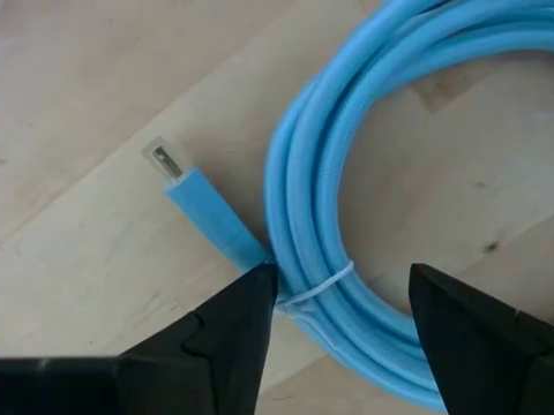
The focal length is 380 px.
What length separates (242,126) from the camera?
9.5 centimetres

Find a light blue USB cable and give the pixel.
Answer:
(473, 69)

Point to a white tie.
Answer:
[323,283]

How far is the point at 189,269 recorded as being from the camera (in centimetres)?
10.9

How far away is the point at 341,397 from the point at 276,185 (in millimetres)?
71

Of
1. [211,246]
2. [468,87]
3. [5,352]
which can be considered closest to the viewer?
[468,87]

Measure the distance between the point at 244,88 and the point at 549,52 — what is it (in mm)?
74

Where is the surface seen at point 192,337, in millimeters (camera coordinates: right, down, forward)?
(-15, 22, 65)

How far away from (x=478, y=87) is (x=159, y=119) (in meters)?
0.079

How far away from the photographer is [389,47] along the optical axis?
0.271 ft

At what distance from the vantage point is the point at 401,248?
0.098m

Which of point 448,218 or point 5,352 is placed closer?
point 448,218

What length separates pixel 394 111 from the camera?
0.089 metres

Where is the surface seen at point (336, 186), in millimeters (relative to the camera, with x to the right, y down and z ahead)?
(15, -5, 91)

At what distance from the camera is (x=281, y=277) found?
0.335 feet

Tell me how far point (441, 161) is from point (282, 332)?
0.066 m

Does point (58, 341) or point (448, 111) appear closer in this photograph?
point (448, 111)

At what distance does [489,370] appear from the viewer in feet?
0.212

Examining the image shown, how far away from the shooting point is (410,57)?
8.3cm
